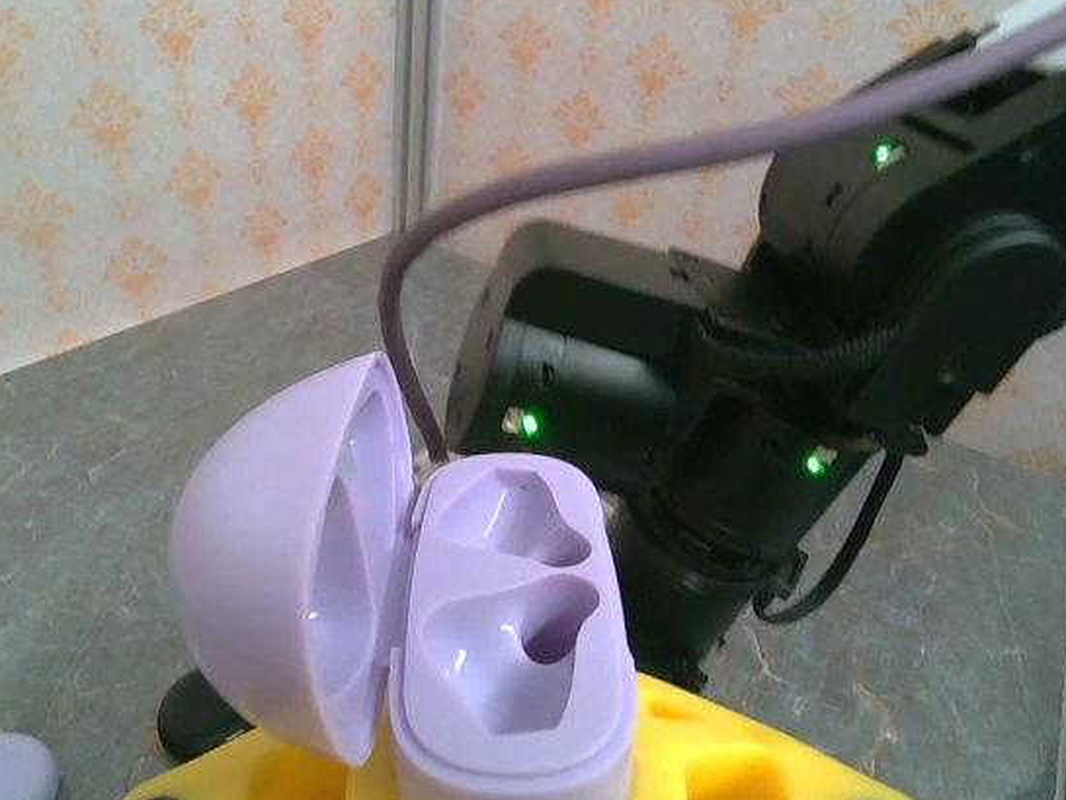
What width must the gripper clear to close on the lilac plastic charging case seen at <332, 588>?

4.3 centimetres

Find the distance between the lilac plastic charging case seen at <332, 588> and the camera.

6.5 centimetres

